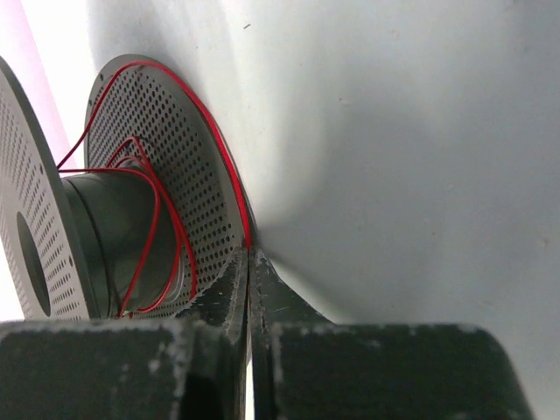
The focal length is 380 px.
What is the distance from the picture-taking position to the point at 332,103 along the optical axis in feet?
0.316

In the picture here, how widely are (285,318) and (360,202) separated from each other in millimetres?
37

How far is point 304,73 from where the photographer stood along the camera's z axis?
101 mm

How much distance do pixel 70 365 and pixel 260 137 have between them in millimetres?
105

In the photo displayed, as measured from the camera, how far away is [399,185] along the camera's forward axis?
88mm

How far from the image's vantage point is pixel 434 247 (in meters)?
0.085

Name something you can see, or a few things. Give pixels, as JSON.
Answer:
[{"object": "red cable", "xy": [246, 234]}]

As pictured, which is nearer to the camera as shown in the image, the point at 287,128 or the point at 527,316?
the point at 527,316

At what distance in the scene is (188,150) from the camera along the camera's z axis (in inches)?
6.52

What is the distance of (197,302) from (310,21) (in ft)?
0.242

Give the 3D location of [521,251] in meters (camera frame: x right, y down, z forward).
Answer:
(0.043, 0.007, 0.071)

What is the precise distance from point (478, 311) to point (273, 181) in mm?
73

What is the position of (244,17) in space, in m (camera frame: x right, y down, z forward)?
(-0.011, -0.058, 0.114)

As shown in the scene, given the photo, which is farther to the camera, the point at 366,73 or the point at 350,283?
the point at 350,283

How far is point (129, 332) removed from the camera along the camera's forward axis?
33mm

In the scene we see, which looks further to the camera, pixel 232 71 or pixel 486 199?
pixel 232 71

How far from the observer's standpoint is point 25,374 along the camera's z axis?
0.099 feet

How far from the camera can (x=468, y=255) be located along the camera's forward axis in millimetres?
80
